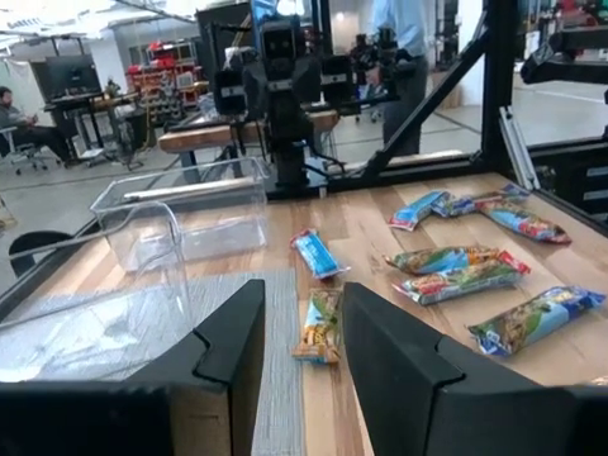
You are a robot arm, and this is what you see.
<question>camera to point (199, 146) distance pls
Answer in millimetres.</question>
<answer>1820 millimetres</answer>
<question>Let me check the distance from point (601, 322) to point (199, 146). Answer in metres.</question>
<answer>1.686 metres</answer>
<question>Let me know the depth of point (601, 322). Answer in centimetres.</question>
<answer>36.6 centimetres</answer>
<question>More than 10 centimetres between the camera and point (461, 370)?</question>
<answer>no</answer>
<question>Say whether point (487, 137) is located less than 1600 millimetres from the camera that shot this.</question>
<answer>yes</answer>
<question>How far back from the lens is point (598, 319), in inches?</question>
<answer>14.6 inches</answer>
